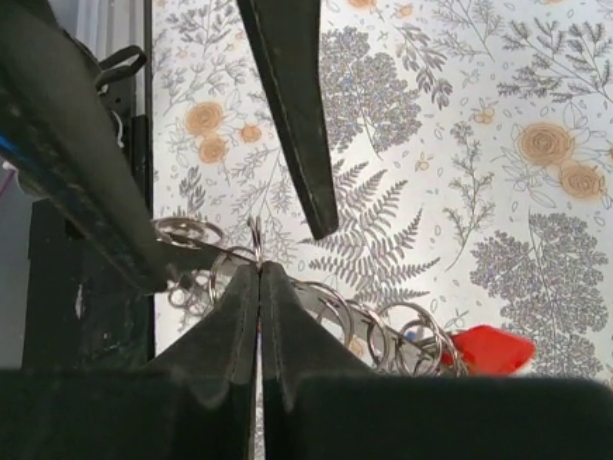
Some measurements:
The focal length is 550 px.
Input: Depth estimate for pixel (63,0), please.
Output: 26.7 inches
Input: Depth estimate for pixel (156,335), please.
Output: 17.6 inches
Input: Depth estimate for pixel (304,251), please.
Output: 17.7 inches
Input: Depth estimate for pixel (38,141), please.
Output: 3.6 inches
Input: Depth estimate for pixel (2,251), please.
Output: 20.7 inches
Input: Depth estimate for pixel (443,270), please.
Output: 16.5 inches
